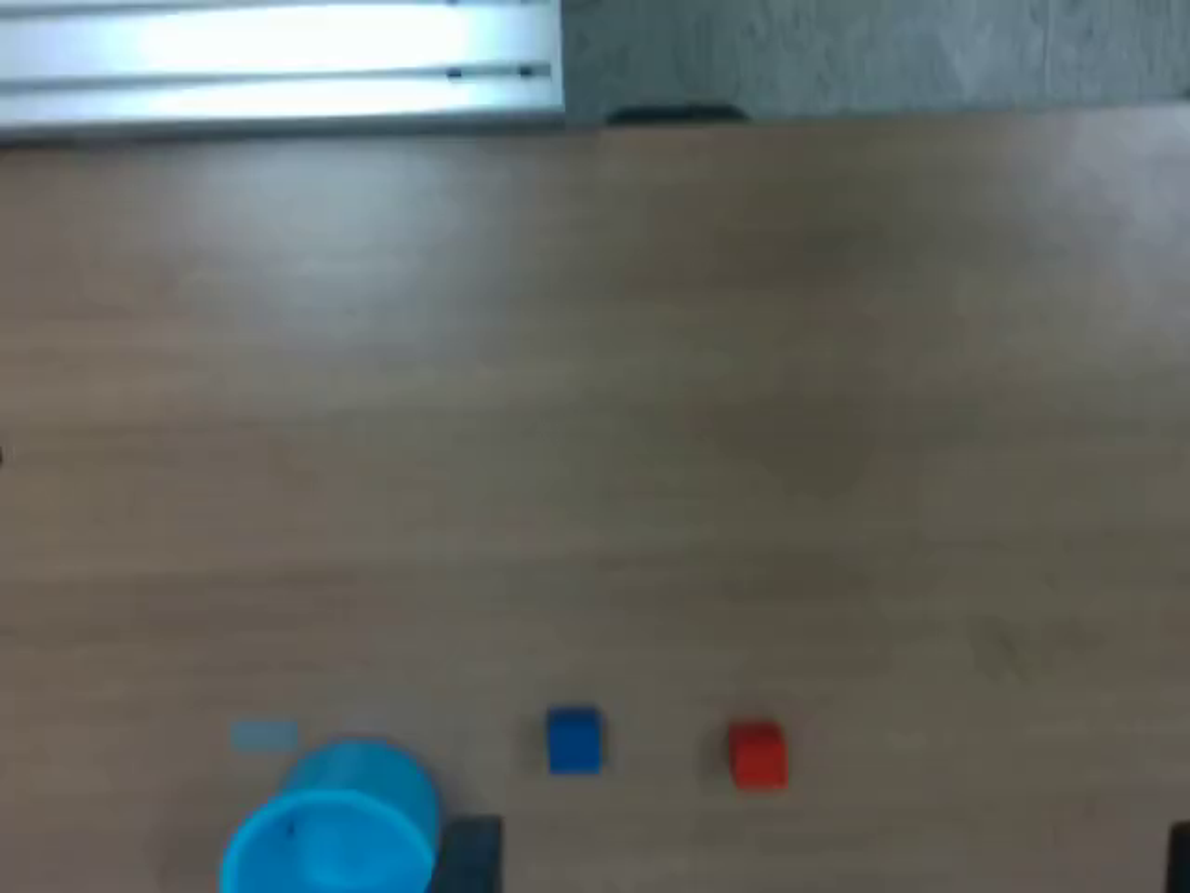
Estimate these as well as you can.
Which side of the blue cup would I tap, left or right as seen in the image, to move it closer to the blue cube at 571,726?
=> left
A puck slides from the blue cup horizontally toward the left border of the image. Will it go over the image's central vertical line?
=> no
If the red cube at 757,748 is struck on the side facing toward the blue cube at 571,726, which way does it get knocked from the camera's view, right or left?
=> right
